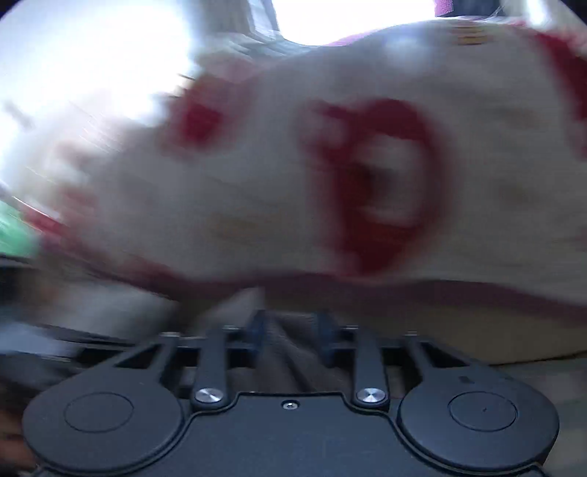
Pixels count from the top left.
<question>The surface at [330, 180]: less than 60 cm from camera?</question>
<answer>Yes</answer>
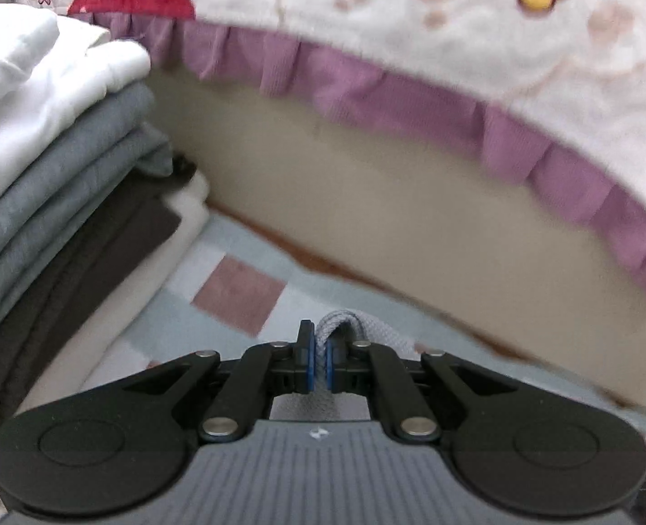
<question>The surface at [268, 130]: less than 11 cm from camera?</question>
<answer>No</answer>
